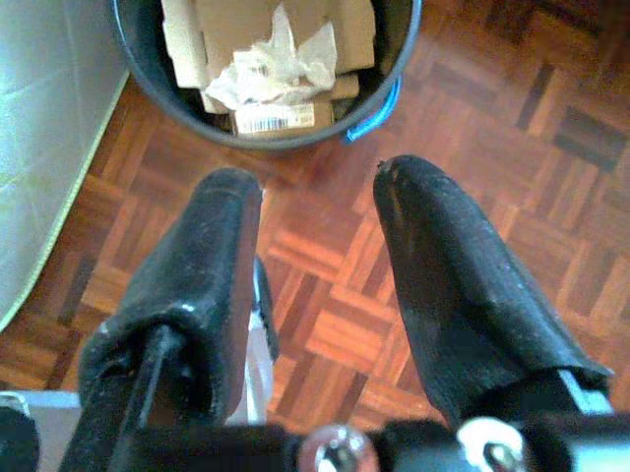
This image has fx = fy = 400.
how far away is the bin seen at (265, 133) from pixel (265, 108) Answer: Roughly 0.032 meters
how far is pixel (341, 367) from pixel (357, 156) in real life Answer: Roughly 0.377 meters
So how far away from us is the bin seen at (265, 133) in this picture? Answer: Roughly 0.499 meters
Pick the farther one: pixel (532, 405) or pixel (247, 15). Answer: Pixel (247, 15)
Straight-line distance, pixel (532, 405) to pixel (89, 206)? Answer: Roughly 0.743 meters
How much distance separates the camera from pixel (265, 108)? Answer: Roughly 0.503 meters
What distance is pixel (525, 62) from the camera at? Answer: Roughly 0.686 meters
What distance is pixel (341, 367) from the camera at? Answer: Roughly 0.716 meters
